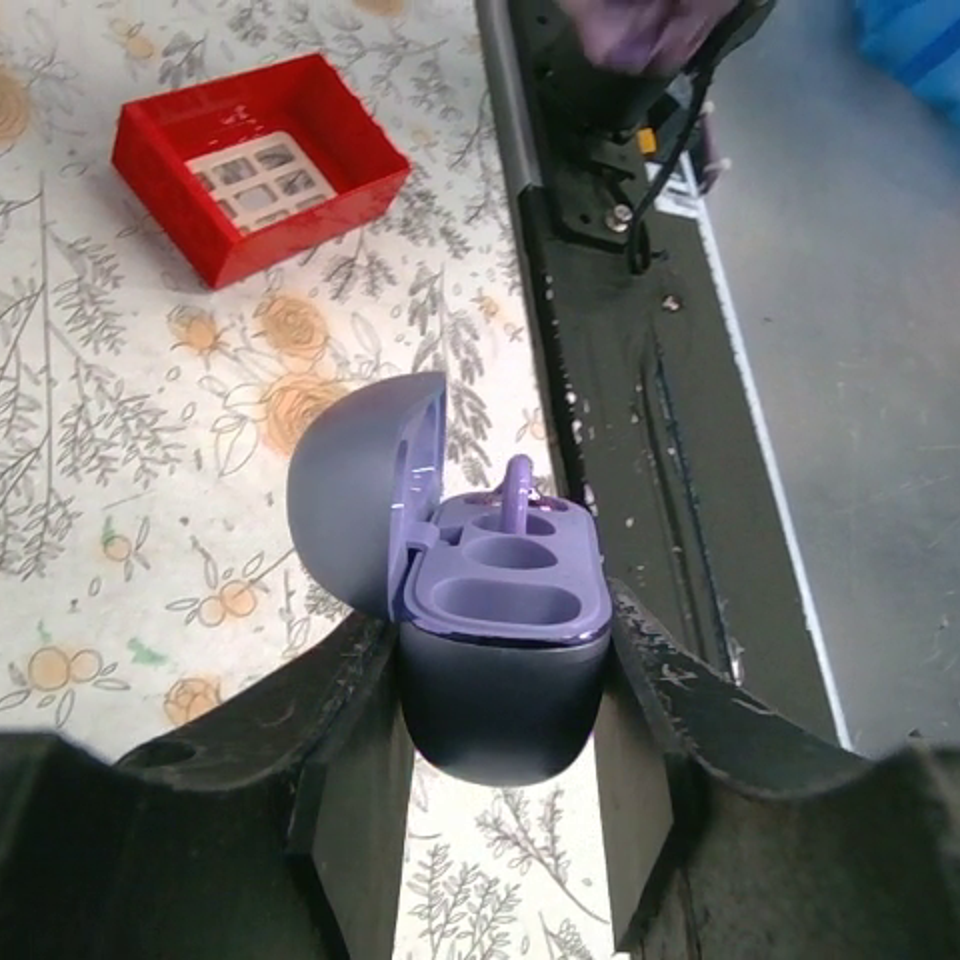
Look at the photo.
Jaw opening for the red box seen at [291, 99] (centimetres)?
7.3 cm
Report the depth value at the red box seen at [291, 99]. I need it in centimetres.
37.1 cm
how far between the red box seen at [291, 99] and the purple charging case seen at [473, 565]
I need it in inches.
12.8 in
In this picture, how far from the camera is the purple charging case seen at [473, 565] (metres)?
0.115 m
